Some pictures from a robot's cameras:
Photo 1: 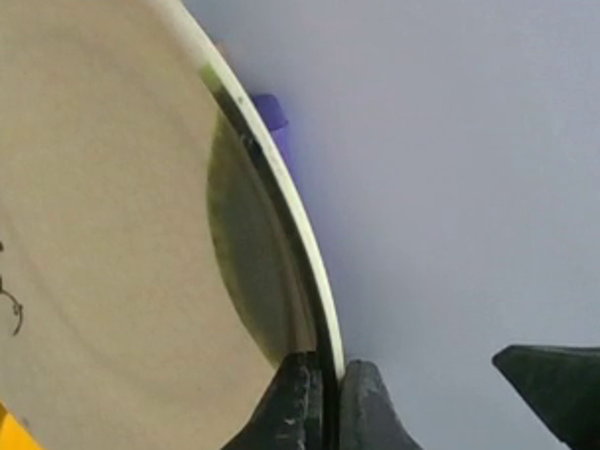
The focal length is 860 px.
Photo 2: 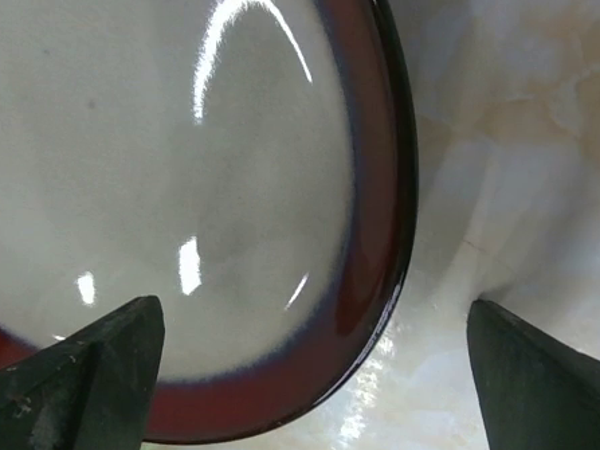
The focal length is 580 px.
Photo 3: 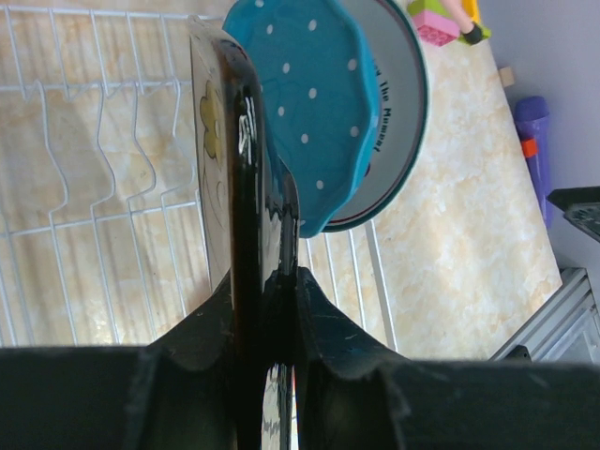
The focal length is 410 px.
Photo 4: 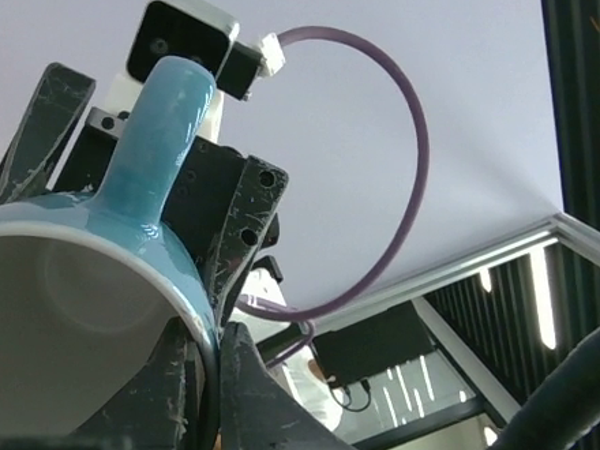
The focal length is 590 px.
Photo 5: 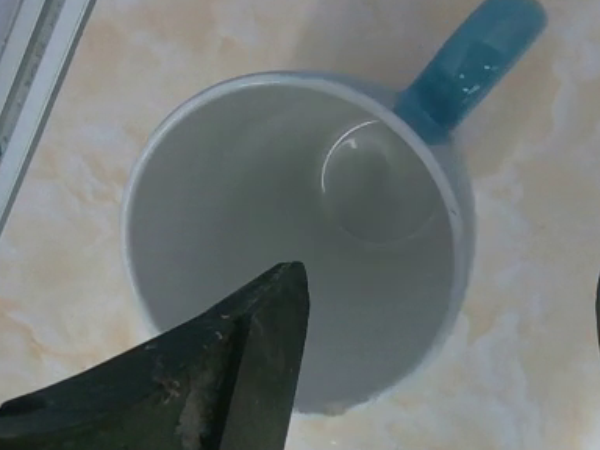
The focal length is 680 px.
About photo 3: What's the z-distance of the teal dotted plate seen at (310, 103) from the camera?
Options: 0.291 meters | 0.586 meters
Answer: 0.291 meters
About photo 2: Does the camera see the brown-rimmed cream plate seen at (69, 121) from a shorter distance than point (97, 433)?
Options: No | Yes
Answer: No
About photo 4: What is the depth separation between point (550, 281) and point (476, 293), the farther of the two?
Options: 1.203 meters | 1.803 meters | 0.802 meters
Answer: 0.802 meters
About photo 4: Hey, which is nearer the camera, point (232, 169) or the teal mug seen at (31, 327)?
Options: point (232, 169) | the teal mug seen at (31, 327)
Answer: the teal mug seen at (31, 327)
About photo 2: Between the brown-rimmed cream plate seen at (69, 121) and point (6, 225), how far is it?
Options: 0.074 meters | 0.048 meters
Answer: 0.048 meters
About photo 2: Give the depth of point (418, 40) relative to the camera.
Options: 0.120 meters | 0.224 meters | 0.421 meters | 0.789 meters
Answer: 0.120 meters
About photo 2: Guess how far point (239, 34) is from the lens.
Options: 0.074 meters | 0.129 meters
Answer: 0.129 meters
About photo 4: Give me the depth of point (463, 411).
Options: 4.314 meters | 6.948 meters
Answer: 4.314 meters
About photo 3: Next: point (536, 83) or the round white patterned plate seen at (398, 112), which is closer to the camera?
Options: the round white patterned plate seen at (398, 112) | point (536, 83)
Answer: the round white patterned plate seen at (398, 112)
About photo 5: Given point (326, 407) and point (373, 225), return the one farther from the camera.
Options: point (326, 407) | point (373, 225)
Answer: point (373, 225)
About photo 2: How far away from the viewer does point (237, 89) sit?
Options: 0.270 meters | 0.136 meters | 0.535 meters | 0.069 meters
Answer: 0.136 meters
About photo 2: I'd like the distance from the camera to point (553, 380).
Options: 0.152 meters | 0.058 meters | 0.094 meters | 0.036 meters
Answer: 0.094 meters
